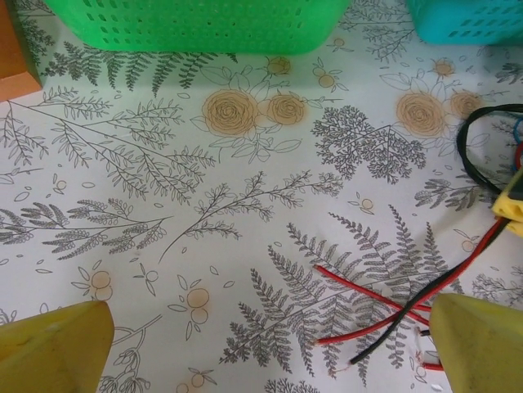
In an image editor, if I drag the gripper horizontally until it overlaps the wooden block seen at [19, 75], which direction, left or right, do I drag?
left
To protect a centred gripper from the wooden block seen at [19, 75], on which side should a bumper pad go, right or left?
left
